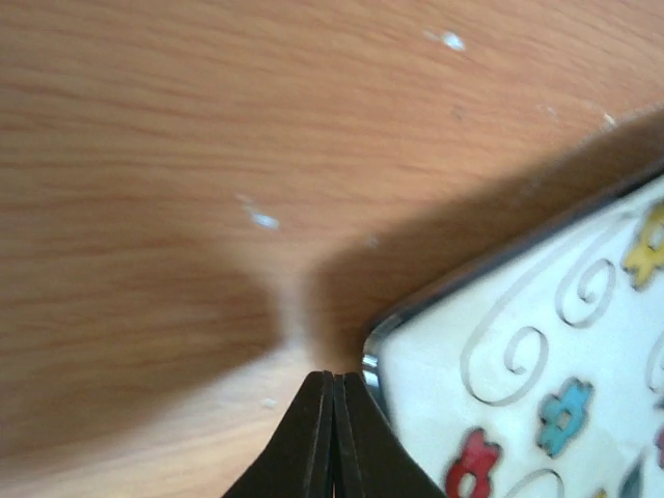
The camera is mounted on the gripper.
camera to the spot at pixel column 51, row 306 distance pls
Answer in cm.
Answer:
8.2cm
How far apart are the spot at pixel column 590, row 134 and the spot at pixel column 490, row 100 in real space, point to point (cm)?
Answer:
5.5cm
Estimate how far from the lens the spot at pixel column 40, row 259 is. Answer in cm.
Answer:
7.9cm
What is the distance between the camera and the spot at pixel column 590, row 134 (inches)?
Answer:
5.9in
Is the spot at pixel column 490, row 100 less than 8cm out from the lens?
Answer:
no
